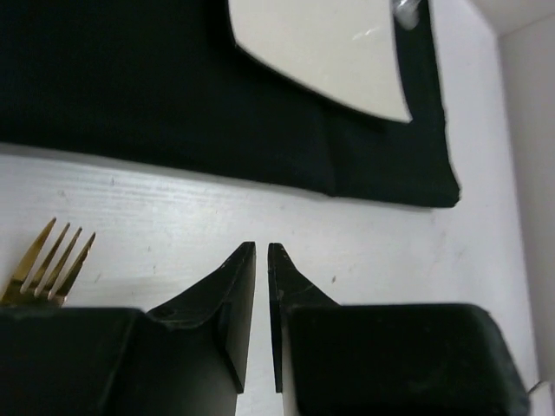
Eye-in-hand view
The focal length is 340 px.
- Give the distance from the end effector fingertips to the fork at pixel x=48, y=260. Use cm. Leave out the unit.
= 10
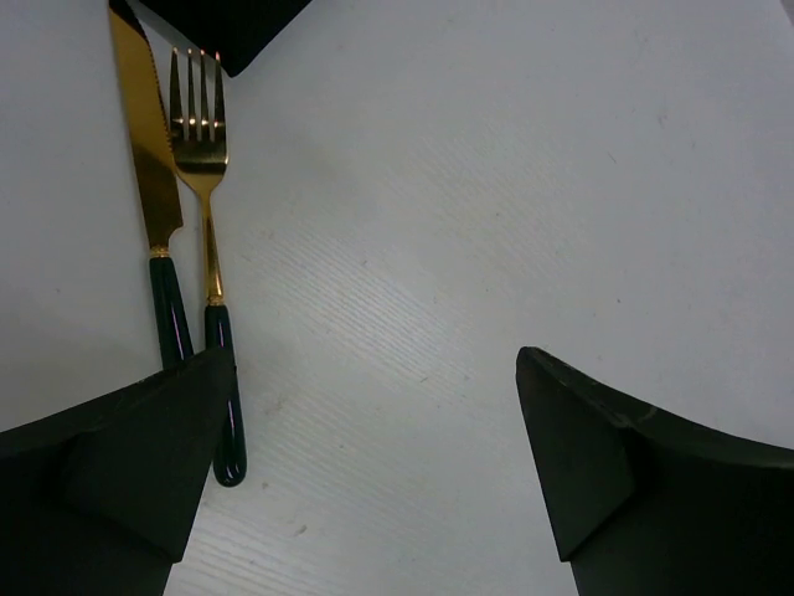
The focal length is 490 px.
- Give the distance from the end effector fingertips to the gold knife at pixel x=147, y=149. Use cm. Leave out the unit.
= 15
